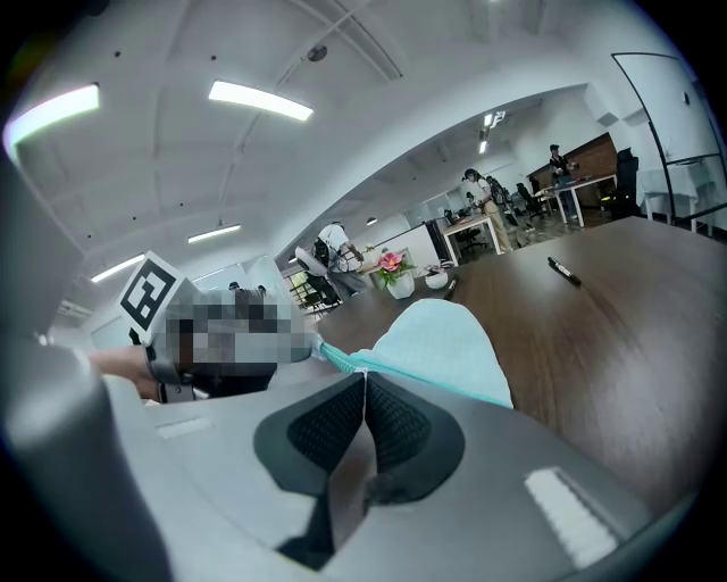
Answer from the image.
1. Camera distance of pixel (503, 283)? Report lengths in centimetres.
Roughly 30.2 centimetres from the viewpoint.
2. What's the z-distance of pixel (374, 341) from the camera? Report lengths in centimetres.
34.5 centimetres or so.
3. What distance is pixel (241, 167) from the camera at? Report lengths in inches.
Close to 97.2 inches.
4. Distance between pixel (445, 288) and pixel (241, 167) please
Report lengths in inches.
Roughly 160.6 inches in a straight line.
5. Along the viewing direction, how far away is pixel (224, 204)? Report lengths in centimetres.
310.8 centimetres.
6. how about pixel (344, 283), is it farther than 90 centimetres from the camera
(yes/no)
Yes.
